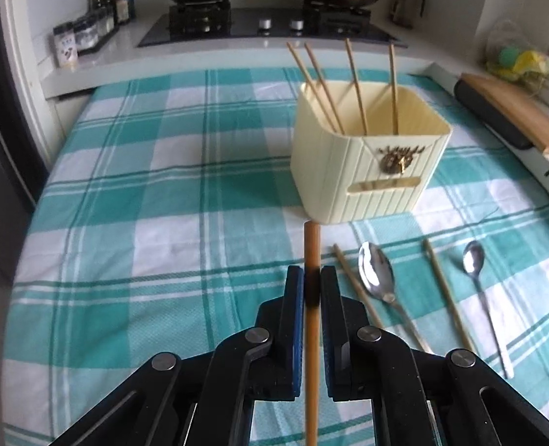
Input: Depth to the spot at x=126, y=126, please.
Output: 477 millimetres or so.
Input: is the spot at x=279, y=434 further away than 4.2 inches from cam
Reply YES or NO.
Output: YES
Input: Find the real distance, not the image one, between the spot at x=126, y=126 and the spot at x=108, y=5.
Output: 681 millimetres
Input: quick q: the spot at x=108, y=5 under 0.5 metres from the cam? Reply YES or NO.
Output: NO
